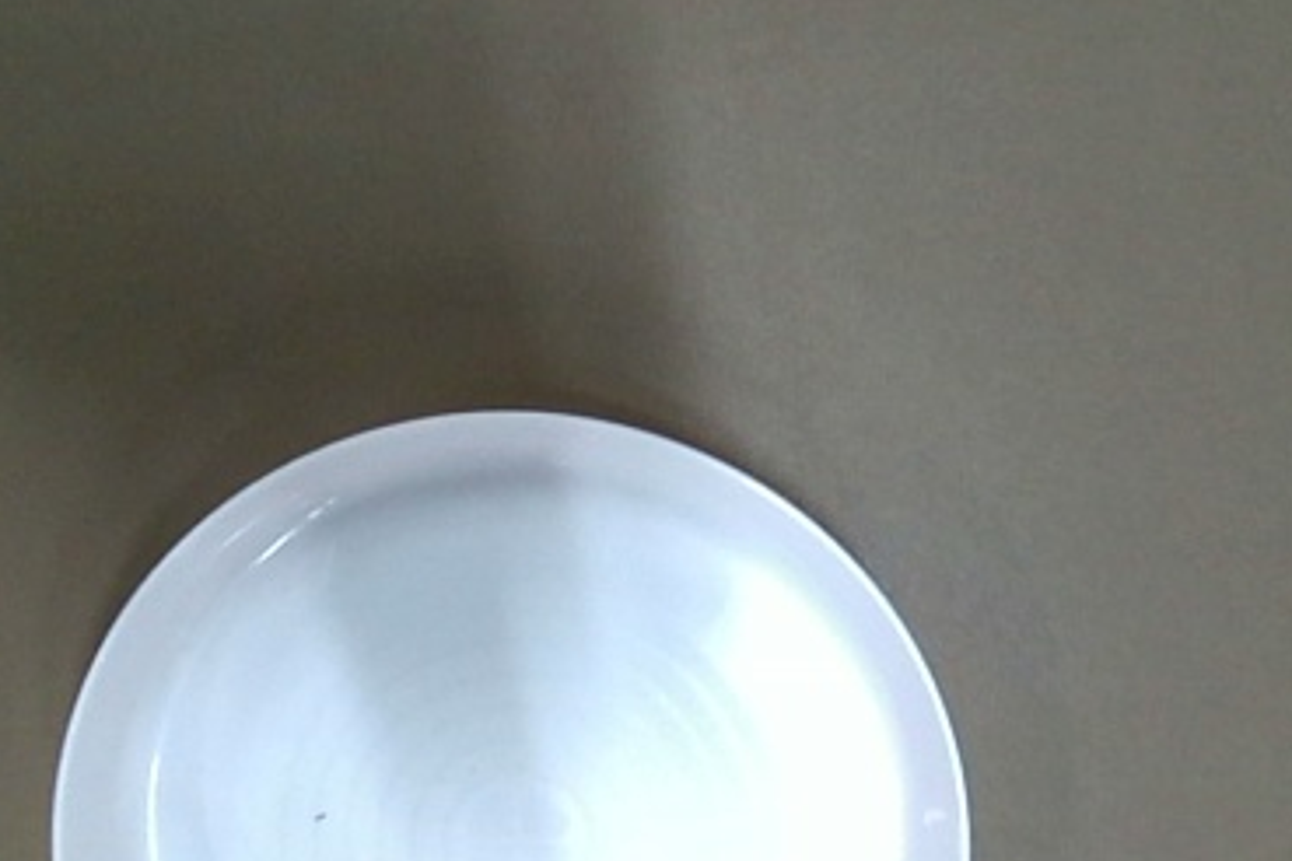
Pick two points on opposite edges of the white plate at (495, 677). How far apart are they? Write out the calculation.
Physical size: about 18.2 cm
Edge pixels: (59, 788), (959, 768)
Size in the image = sqrt((959 - 59)^2 + (788 - 768)^2) = 900 px
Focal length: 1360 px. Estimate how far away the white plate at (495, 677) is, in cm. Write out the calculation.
Depth = focal length * physical size / size in the image = 1360 * 18.2 / 900 = 27.5 cm
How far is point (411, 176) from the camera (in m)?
0.266
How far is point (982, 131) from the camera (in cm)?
26.7
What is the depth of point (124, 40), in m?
0.260
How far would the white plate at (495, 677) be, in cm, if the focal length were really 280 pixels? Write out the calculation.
Depth = focal length * physical size / size in the image = 280 * 18.2 / 900 = 5.7 cm
